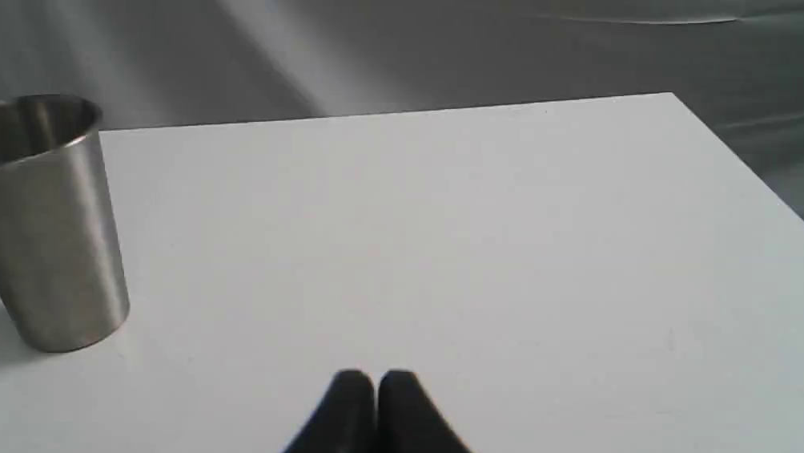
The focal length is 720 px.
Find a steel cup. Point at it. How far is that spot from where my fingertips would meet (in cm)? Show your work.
Where the fingertips would meet: pixel (382, 427), depth: about 12.1 cm
Steel cup: pixel (36, 232), depth: about 36.3 cm
Forward = object depth - fingertip depth = 36.3 - 12.1 = 24.2 cm
Right of the fingertips: about -17.0 cm
Down from the fingertips: about -4.6 cm
Distance = sqrt(forward^2 + right^2 + down^2) = sqrt(24.2^2 + (-17.0)^2 + (-4.6)^2) = 29.9 cm
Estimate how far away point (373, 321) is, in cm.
43.0
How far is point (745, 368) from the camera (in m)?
0.39
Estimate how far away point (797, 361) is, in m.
0.40
